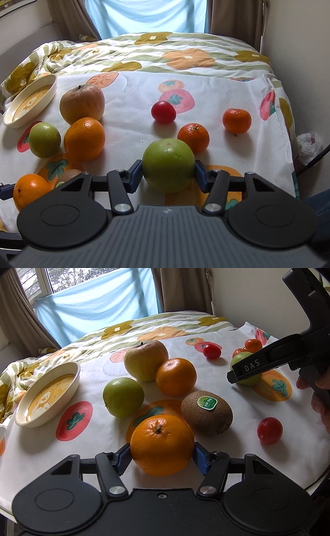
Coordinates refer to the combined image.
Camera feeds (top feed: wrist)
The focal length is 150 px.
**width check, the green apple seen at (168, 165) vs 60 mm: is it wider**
no

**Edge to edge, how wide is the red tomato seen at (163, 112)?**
Around 3.6 cm, I'd say.

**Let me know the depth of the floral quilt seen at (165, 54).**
Looks like 82.1 cm.

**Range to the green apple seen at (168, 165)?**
11.5 cm or so.

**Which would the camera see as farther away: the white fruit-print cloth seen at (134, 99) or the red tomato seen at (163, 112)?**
The white fruit-print cloth is further.

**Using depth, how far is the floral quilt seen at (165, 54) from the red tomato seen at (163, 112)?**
Approximately 73.3 cm.

